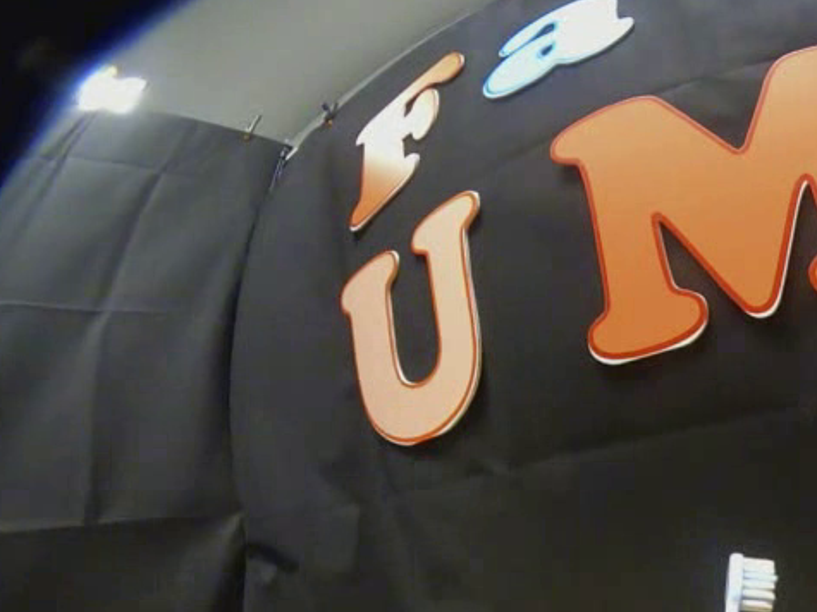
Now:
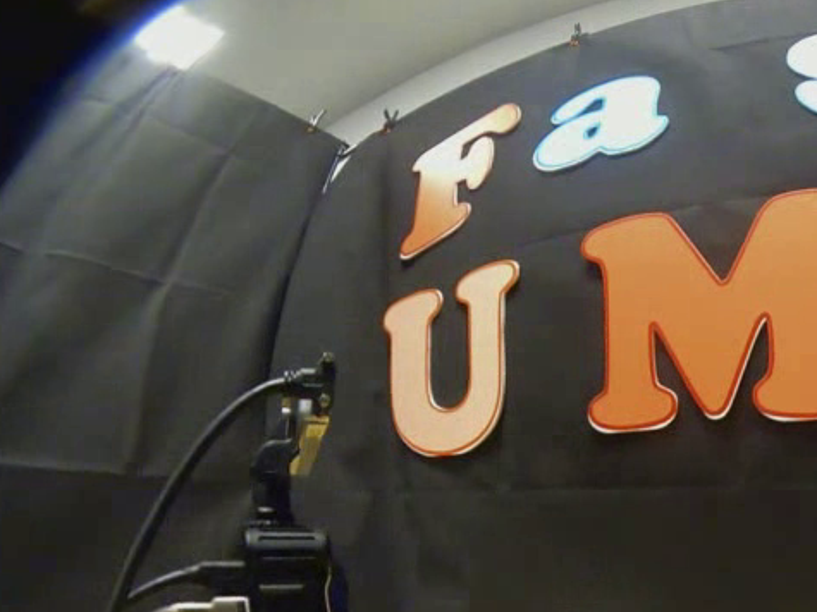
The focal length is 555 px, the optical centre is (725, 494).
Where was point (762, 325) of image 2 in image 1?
[804, 190]
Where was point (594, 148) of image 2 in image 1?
[551, 63]
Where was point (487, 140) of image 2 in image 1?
[431, 91]
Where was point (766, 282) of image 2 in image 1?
[796, 141]
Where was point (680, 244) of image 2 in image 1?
[674, 121]
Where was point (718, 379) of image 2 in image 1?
[757, 265]
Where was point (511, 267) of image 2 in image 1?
[470, 198]
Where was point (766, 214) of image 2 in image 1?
[777, 73]
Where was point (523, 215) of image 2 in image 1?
[479, 146]
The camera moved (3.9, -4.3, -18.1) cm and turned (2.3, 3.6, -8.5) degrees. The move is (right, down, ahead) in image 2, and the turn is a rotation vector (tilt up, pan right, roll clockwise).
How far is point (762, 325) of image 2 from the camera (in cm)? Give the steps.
Same point in image 1: (804, 190)
Lens distortion: too large to triangulate
Depth: about 58.7 cm
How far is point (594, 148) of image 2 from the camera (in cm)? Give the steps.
Same point in image 1: (551, 63)
Lens distortion: too large to triangulate
Depth: about 64.3 cm
